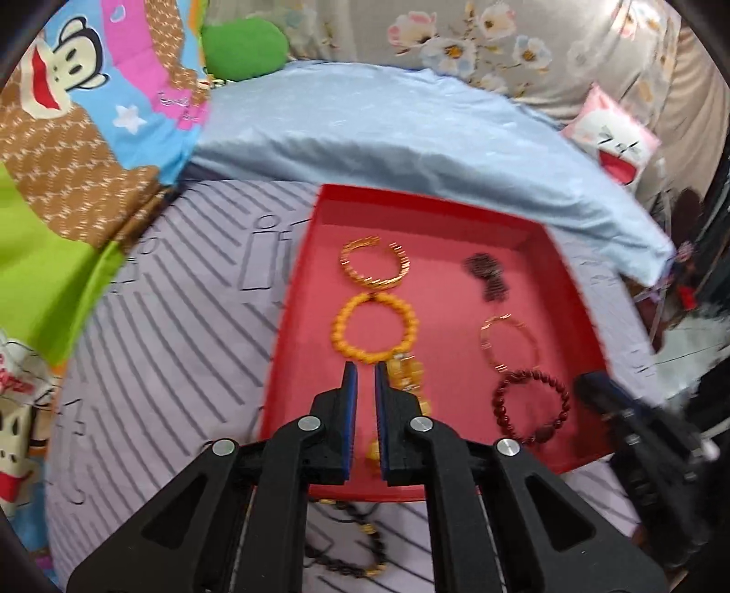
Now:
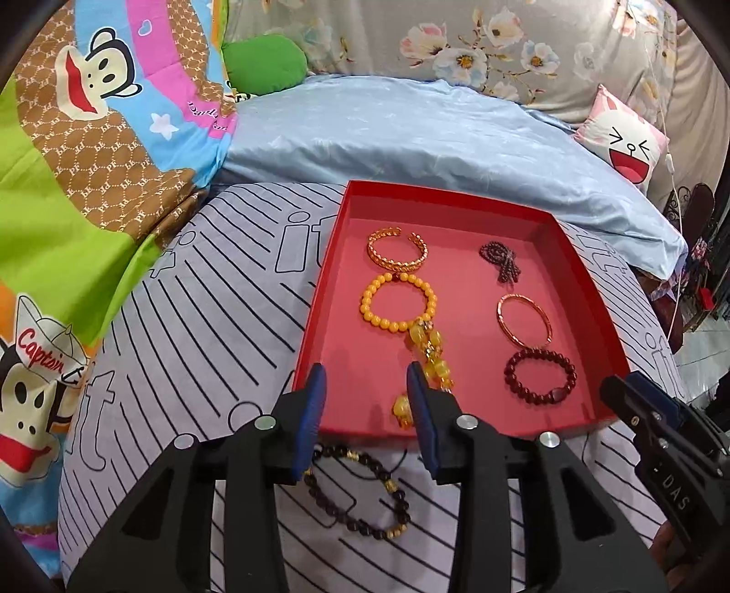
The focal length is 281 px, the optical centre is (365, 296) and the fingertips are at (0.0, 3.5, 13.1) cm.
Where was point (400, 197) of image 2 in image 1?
[379, 202]
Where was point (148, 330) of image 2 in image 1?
[111, 355]
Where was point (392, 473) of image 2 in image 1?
[367, 516]
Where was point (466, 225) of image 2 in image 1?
[450, 232]
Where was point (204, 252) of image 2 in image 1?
[166, 264]
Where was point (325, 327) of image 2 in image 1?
[293, 359]
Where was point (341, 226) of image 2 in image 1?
[313, 237]
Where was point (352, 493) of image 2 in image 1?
[328, 535]
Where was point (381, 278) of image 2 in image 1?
[355, 300]
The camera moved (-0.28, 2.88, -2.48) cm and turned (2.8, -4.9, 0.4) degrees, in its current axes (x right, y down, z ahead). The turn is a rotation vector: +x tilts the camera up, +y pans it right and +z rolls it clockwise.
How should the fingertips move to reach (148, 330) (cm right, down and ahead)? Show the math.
In image 1: (111, 355)
Lens distortion: too large to triangulate
Estimated depth ≈ 20.2 cm
Right of the camera ≈ -20.1 cm
Down from the camera ≈ 3.2 cm
From the fingertips = (right, down, depth) - fingertips = (-20.1, 3.2, 20.2) - (0.0, 3.5, 13.1) = (-20.1, -0.3, 7.1) cm
If I closed now, would that point be between the fingertips? no
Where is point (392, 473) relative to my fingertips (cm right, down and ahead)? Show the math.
In image 1: (367, 516)
Lens distortion: too large to triangulate
Estimated depth ≈ 15.0 cm
Right of the camera ≈ 1.7 cm
Down from the camera ≈ 11.1 cm
From the fingertips = (right, down, depth) - fingertips = (1.7, 11.1, 15.0) - (0.0, 3.5, 13.1) = (1.7, 7.6, 1.9) cm
If I closed now, would that point be between the fingertips? no
